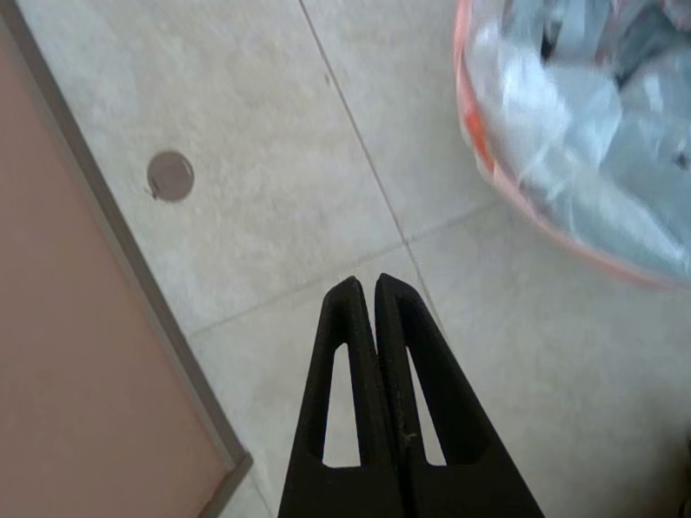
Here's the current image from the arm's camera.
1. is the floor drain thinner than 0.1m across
Yes
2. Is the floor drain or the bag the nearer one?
The bag sits closer.
